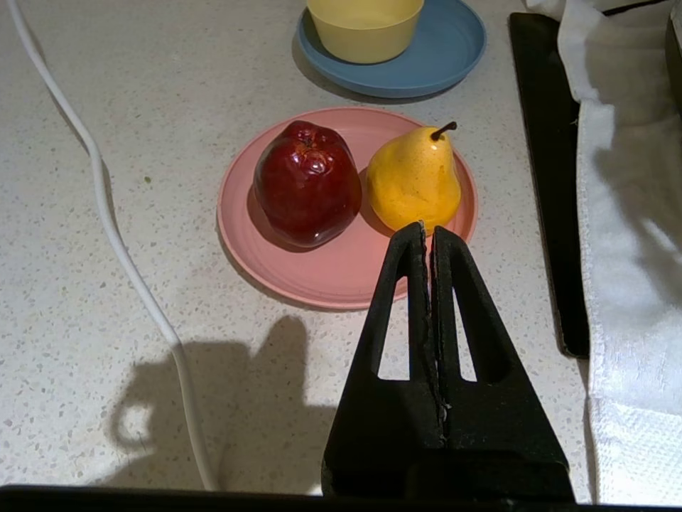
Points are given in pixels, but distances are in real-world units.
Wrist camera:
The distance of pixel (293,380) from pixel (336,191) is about 13.0 centimetres.
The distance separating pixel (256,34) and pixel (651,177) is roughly 43.5 centimetres.
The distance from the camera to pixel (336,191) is 30.8 centimetres.
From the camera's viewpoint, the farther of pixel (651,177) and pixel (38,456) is pixel (651,177).
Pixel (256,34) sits 52.5 centimetres from the camera.
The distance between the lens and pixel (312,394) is 30.4 centimetres.
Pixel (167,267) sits 35.9 centimetres from the camera.
